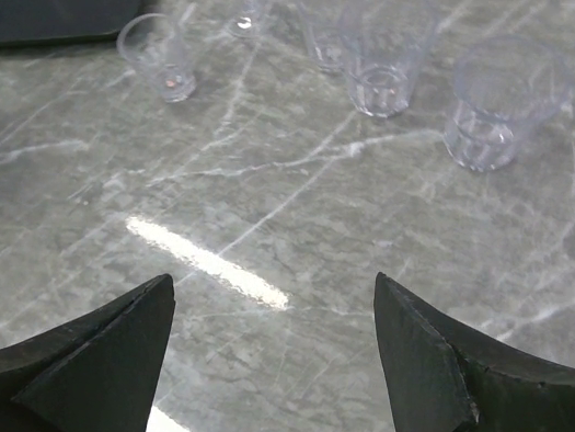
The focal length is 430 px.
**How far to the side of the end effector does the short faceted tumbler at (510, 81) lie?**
right by 225 millimetres

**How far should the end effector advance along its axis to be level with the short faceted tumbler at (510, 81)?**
about 305 millimetres

